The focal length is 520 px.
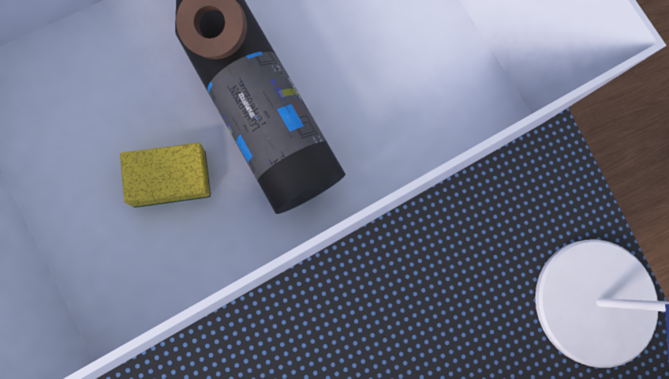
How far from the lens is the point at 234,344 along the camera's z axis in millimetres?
574

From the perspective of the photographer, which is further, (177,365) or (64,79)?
(64,79)

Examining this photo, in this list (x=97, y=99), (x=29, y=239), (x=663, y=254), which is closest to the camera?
(x=29, y=239)

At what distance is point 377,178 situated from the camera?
0.619m

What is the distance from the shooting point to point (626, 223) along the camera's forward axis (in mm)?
640

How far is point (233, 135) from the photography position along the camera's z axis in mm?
558

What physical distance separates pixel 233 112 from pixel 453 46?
0.987 ft

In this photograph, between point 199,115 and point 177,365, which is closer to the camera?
point 177,365

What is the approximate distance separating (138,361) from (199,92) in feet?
1.026

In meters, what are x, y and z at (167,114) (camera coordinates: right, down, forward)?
(-0.198, -0.089, 0.610)

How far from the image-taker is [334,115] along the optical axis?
628 mm

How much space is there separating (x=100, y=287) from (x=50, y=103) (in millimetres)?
223

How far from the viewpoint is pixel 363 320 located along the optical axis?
59.1 cm

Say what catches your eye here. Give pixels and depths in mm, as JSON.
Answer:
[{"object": "sponge", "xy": [165, 174], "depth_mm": 563}]

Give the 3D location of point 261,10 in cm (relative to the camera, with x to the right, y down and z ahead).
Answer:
(-9.1, -22.3, 64.4)

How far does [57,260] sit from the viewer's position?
0.570 m

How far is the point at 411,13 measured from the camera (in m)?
0.662

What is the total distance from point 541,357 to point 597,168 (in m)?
0.244
